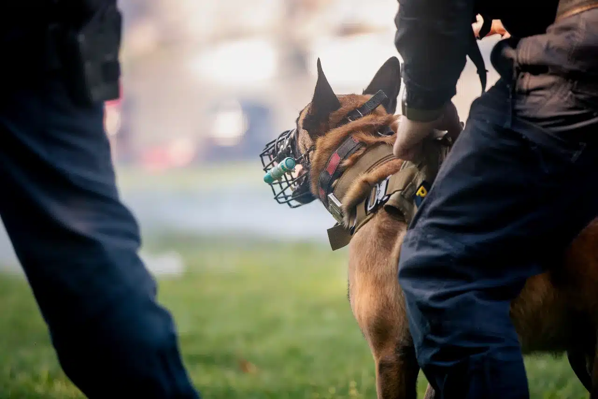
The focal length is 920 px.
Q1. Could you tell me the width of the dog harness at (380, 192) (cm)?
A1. 27

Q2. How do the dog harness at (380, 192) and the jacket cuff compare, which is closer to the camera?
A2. jacket cuff

